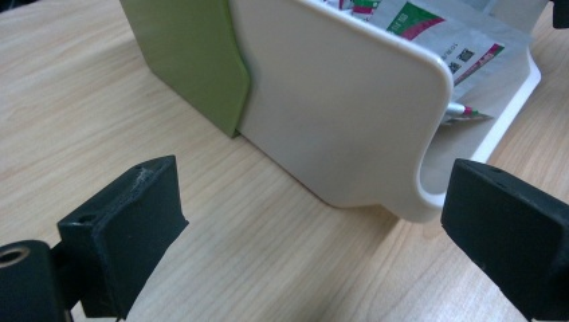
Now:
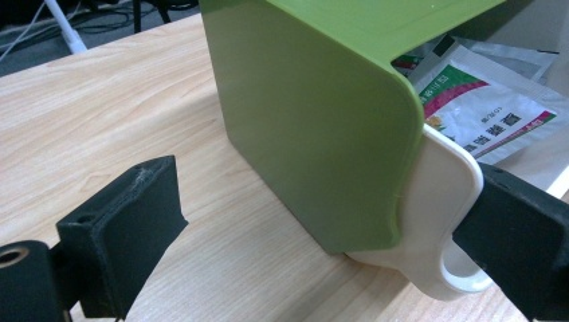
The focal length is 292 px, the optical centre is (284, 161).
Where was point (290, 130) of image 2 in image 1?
[170, 17]
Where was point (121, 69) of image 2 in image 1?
[45, 24]
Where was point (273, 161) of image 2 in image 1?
[175, 64]
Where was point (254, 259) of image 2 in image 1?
[169, 150]
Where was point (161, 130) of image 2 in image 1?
[86, 68]
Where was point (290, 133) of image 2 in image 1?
[171, 20]
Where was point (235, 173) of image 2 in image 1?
[155, 93]
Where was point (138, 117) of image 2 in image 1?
[64, 60]
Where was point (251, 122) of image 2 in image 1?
[152, 32]
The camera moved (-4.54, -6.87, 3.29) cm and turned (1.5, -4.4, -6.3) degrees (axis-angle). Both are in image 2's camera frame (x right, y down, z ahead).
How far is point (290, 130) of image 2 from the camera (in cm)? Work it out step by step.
Match in image 1: (170, 17)
Lens distortion: small
Without the rotation = (170, 17) rotated by (-1.5, 4.4, 6.3) degrees = (212, 20)
Disparity in y = 20 - 130 = -110 px
Pixels from centre = 20 - 161 = -141 px
Depth = (focal length × move down - pixels from centre × move ahead) / disparity = (292 × (-6.87) - (-141) × 3.29) / (-110) = (-2006.04 - (-463.89)) / (-110) = -1542.15 / (-110) = 14.0 cm
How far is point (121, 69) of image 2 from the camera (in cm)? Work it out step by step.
Match in image 1: (45, 24)
Lens distortion: small
Without the rotation = (45, 24) rotated by (-1.5, 4.4, 6.3) degrees = (97, 18)
Disparity in y = 18 - 69 = -51 px
Pixels from centre = 18 - 161 = -143 px
Depth = (focal length × move down - pixels from centre × move ahead) / disparity = (292 × (-6.87) - (-143) × 3.29) / (-51) = (-2006.04 - (-470.47)) / (-51) = -1535.57 / (-51) = 30.1 cm
